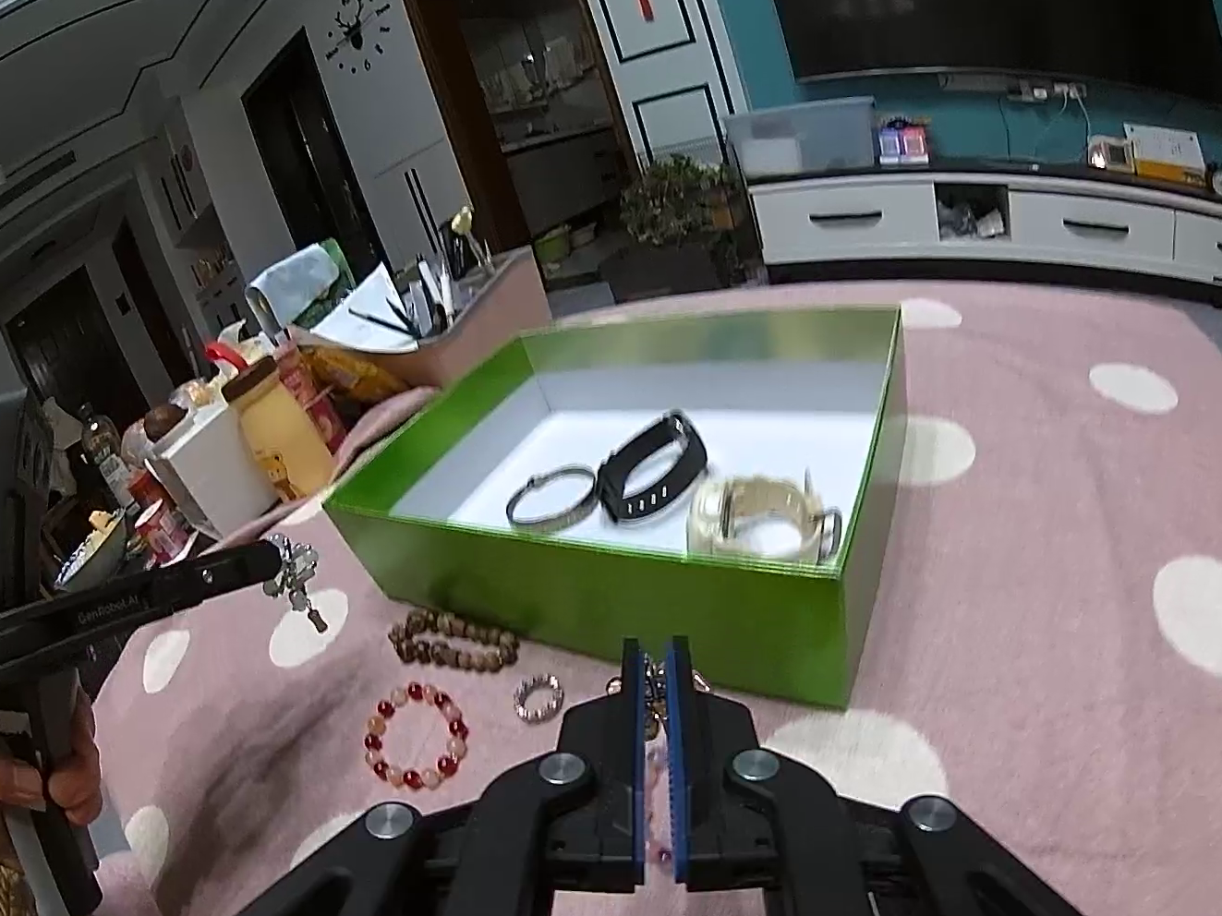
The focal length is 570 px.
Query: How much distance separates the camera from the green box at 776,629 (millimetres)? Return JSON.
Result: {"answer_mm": 174}
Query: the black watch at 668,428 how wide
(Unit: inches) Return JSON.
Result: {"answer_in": 2.6}
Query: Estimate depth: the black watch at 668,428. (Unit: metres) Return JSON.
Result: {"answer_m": 0.342}
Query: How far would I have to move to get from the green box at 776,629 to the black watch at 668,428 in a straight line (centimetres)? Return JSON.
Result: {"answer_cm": 19.1}
